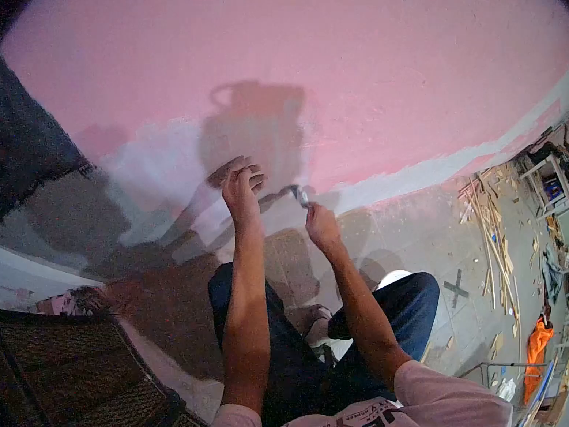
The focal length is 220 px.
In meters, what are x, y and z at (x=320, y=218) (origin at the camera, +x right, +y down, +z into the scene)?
(0.081, 0.011, 0.500)

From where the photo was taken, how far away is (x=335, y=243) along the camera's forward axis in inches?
18.22

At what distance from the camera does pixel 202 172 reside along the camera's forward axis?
1.502ft

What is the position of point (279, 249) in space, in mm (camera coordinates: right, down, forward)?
(-28, 184, 1141)

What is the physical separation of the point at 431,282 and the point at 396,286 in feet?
0.38

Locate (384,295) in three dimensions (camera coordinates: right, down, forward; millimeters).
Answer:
(287, 235, 573)

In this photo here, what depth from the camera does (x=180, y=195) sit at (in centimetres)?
50.5

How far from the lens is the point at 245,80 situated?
0.28m

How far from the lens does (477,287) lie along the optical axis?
1.24 meters

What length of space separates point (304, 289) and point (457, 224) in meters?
1.39

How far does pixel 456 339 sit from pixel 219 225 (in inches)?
64.72

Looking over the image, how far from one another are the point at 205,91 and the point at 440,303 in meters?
1.63

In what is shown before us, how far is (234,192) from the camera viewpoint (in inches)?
15.33

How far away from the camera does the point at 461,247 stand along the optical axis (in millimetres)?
1336

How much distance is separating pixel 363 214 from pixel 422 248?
0.49m

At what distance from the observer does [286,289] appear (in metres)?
1.06

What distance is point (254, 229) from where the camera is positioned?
0.38m
